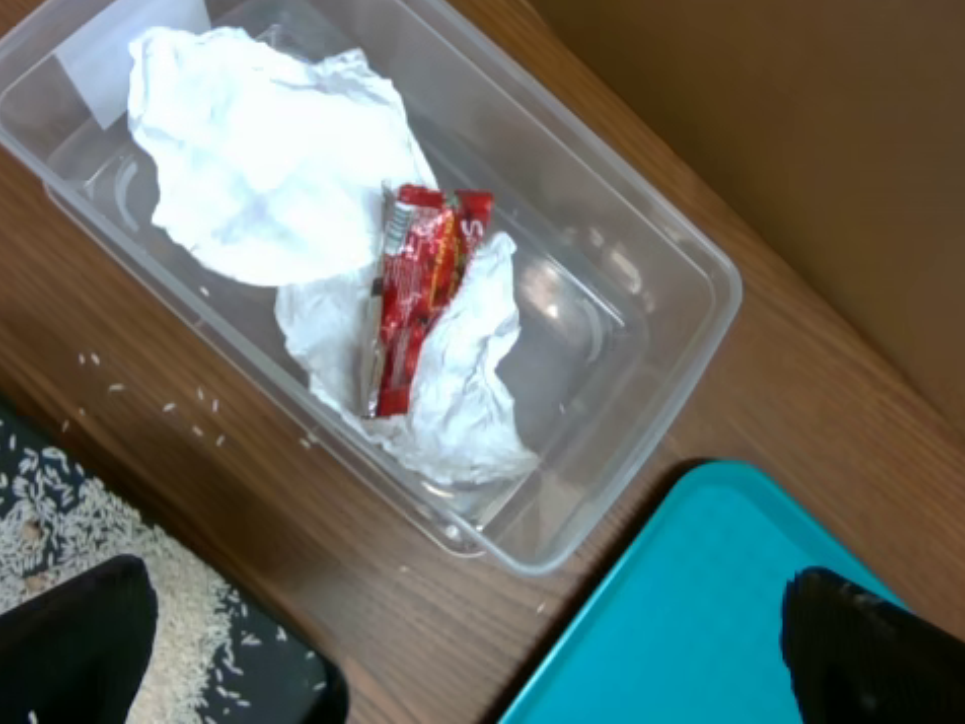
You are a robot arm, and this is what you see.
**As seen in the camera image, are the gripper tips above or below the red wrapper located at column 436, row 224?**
In the camera image, the gripper tips are below the red wrapper located at column 436, row 224.

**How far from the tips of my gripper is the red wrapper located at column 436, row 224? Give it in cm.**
29 centimeters in a straight line.

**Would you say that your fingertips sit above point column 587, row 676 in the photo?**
Yes.

